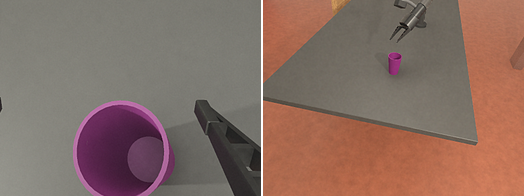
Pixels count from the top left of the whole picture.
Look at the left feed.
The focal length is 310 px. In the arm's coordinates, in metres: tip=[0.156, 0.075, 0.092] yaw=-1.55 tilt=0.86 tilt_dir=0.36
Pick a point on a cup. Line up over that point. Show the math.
Cup: at (122, 153)
Going straight down, the gripper lands at: (162, 143)
Gap right in the image ≈ -0.035 m
Gap up in the image ≈ -0.008 m
Image right, in the arm's axes = (cos(yaw), sin(yaw)) = (cos(-1.55), sin(-1.55)) = (0.021, -1.000)
Image up, in the arm's axes = (-sin(yaw), cos(yaw)) = (1.000, 0.021)
Move = gap right · image right + gap up · image up = -0.035 · (0.021, -1.000) + (-0.008) · (1.000, 0.021) = (-0.009, 0.035) m
Target = tip + move = (0.156, 0.075) + (-0.009, 0.035) = (0.147, 0.110) m
Distance to move = √((-0.009)² + 0.035²) = 0.036 m
Lined up before moving (within 0.02 m)? 0.036 ≥ 0.02, so no
